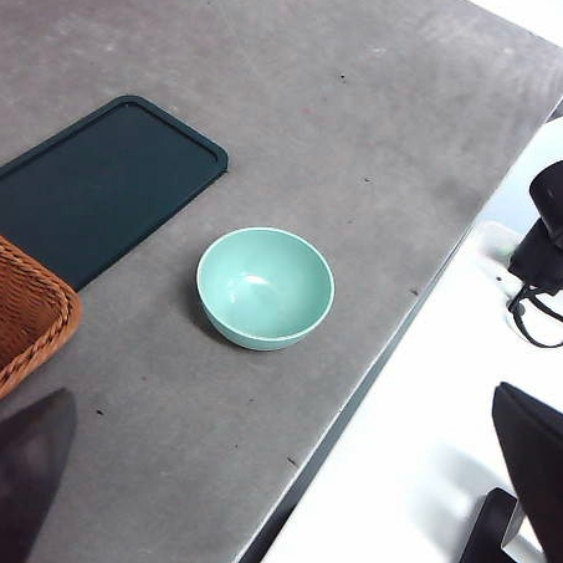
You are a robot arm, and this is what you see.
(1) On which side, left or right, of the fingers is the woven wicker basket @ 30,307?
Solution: Left.
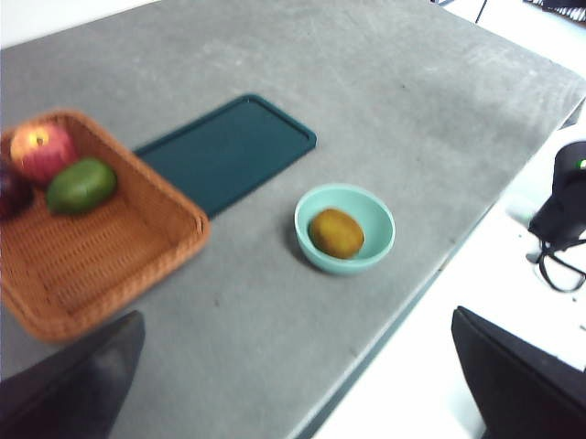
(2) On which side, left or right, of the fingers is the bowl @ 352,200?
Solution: Right.
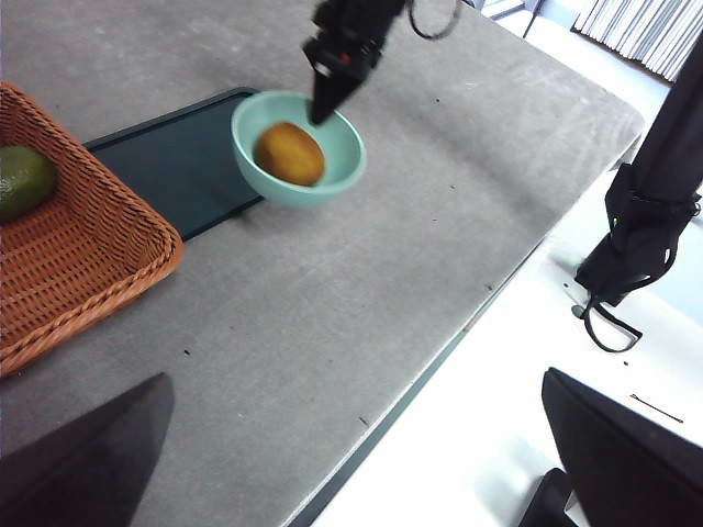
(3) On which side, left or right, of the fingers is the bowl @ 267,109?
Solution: Left.
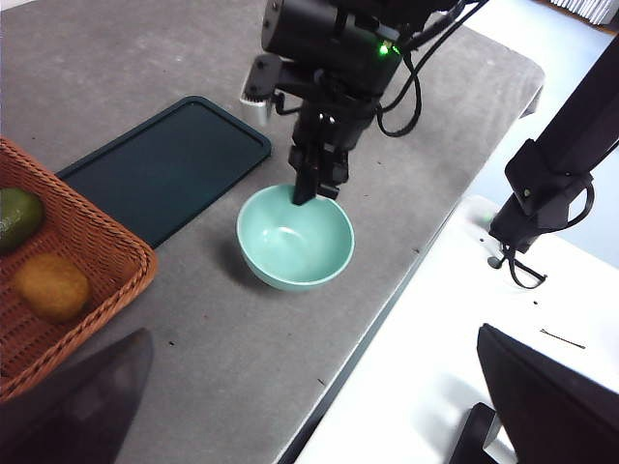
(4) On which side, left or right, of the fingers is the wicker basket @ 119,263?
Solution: Left.
